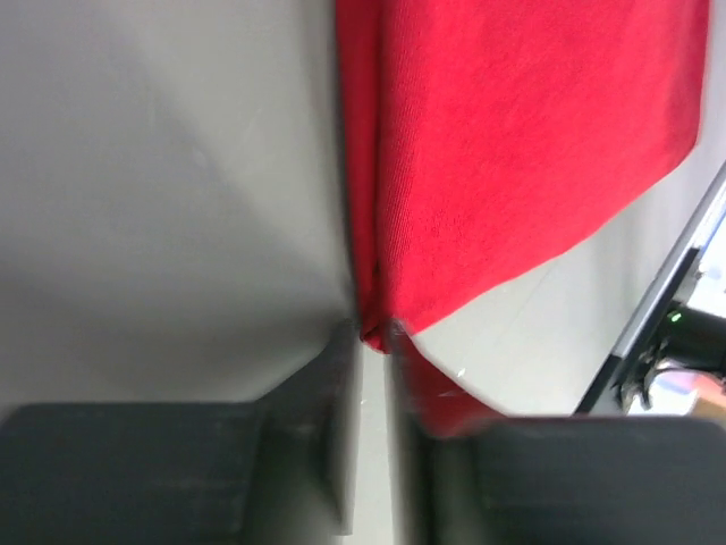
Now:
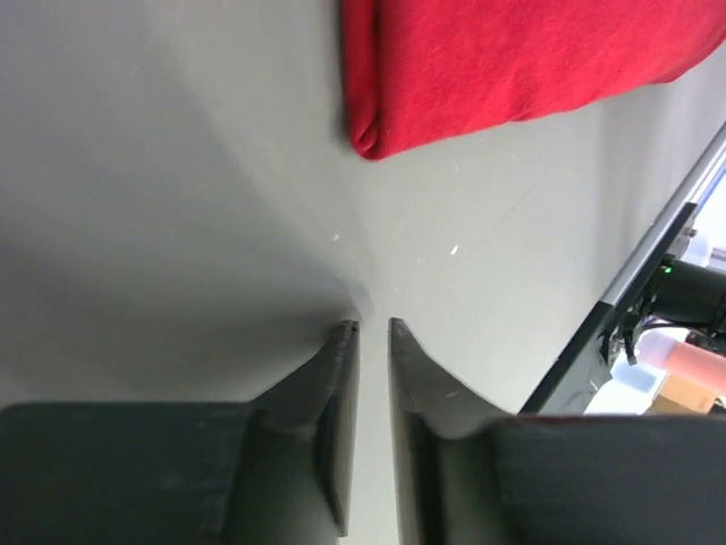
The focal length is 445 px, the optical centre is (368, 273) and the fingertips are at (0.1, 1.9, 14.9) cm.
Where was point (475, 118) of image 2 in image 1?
[471, 292]
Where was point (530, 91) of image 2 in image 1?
[517, 261]
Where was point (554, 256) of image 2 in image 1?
[556, 341]
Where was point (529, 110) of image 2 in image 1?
[519, 271]
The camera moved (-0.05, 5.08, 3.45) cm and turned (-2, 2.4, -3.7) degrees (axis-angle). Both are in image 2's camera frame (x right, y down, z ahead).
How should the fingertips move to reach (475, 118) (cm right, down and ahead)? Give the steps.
Match in image 1: (471, 292)
Lens distortion: small
Corrected for the turn = (471, 292) rotated by (2, -2.4, 3.7) degrees = (451, 282)
Parallax in y = 282 - 118 = 164 px
Pixels from centre = 282 - 273 = 9 px
Depth = (focal length × move down - pixels from centre × move ahead) / parallax = (445 × 5.08 - 9 × 3.45) / 164 = (2260.6 - 31.05) / 164 = 2229.55 / 164 = 13.6 cm
Right of the camera = (x - centre x) × depth / focal length = (475 - 368) × 13.6 / 445 = 3.3 cm
Down from the camera = (y - centre y) × depth / focal length = (118 - 273) × 13.6 / 445 = -4.7 cm
Offset = (right, down, depth) - fingertips = (3.3, -4.7, 13.6) - (0.1, 1.9, 14.9) = (3.2, -6.6, -1.3) cm
Would closing now pinch that exact spot? no
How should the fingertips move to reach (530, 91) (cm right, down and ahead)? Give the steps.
Match in image 1: (517, 261)
Lens distortion: small
Corrected for the turn = (517, 261) rotated by (2, -2.4, 3.7) degrees = (498, 255)
Parallax in y = 255 - 91 = 164 px
Pixels from centre = 255 - 273 = -18 px
Depth = (focal length × move down - pixels from centre × move ahead) / parallax = (445 × 5.08 - (-18) × 3.45) / 164 = (2260.6 - (-62.1)) / 164 = 2322.7 / 164 = 14.2 cm
Right of the camera = (x - centre x) × depth / focal length = (530 - 368) × 14.2 / 445 = 5.2 cm
Down from the camera = (y - centre y) × depth / focal length = (91 - 273) × 14.2 / 445 = -5.8 cm
Offset = (right, down, depth) - fingertips = (5.2, -5.8, 14.2) - (0.1, 1.9, 14.9) = (5.1, -7.7, -0.7) cm
Would closing now pinch that exact spot? no
